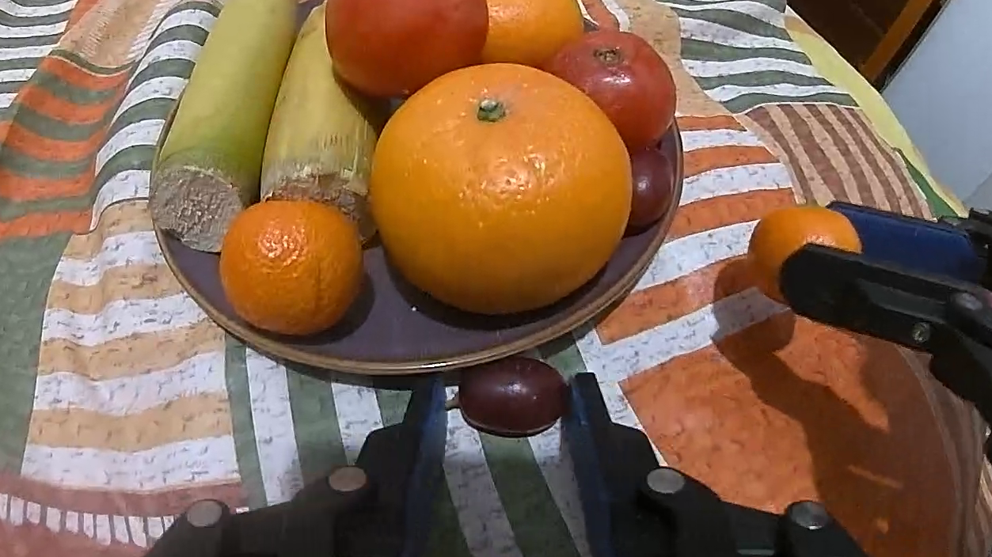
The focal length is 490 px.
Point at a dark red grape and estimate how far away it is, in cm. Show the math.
Position in the image: (509, 406)
Endpoints: (512, 356), (512, 437)
Apparent span = 437 − 356 = 81 px
Real span ≈ 2.1 cm
Depth = focal length × real span / apparent span = 490 × 2.1 / 81 = 12.7 cm
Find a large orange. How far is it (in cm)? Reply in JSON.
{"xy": [501, 187], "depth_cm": 10.2}
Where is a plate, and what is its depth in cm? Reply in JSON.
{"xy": [430, 345], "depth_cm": 12.3}
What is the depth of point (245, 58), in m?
0.135
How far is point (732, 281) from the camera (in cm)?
15.6
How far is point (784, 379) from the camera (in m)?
0.138
